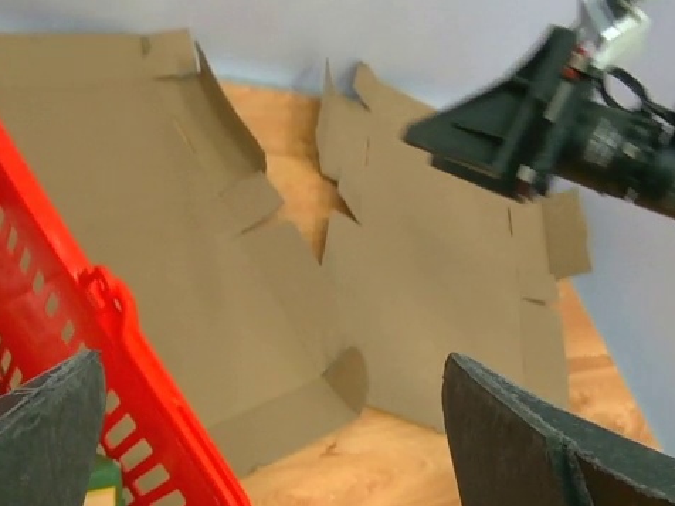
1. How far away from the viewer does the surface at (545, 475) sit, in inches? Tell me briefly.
The depth is 3.7 in.
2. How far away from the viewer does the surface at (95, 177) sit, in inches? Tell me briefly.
The depth is 24.8 in.
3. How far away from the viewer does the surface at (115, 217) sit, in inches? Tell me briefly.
The depth is 24.2 in.
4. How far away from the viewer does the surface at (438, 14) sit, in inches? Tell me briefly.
The depth is 35.6 in.
